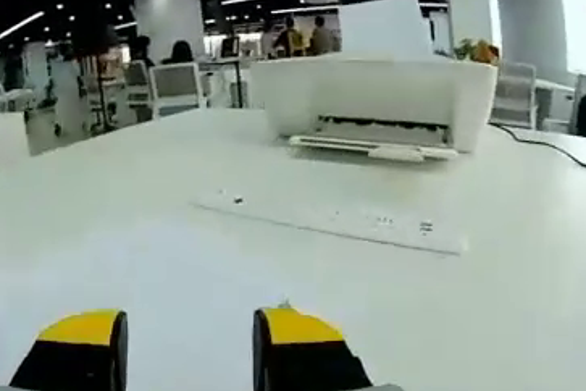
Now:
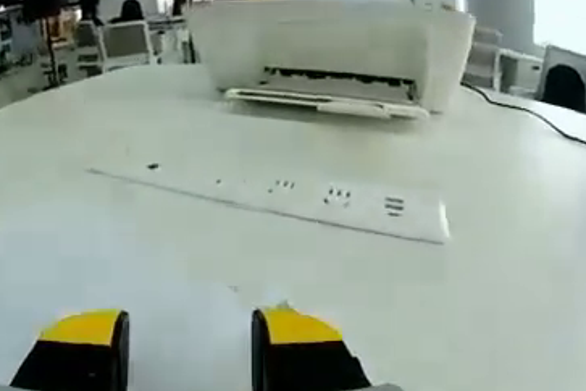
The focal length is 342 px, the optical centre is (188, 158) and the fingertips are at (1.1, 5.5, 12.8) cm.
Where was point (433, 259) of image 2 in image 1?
[454, 274]
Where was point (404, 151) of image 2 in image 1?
[438, 187]
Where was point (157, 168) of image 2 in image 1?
[241, 203]
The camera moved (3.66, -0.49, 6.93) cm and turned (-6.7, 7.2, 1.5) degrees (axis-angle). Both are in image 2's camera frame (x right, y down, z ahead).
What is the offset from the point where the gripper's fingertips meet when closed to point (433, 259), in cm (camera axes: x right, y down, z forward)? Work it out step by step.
In image 1: (454, 274)
Lens distortion: too large to triangulate
Depth: about 15.3 cm
Right of the camera: about 14.1 cm
Down from the camera: about 5.8 cm
Offset = (right, down, depth) - fingertips = (14.1, 5.8, 15.3) - (1.1, 5.5, 12.8) = (13.0, 0.3, 2.5) cm
Between the fingers? no
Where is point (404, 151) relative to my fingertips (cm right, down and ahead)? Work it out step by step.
In image 1: (438, 187)
Lens distortion: too large to triangulate
Depth: about 29.1 cm
Right of the camera: about 21.5 cm
Down from the camera: about -0.7 cm
Offset = (right, down, depth) - fingertips = (21.5, -0.7, 29.1) - (1.1, 5.5, 12.8) = (20.4, -6.2, 16.3) cm
Between the fingers? no
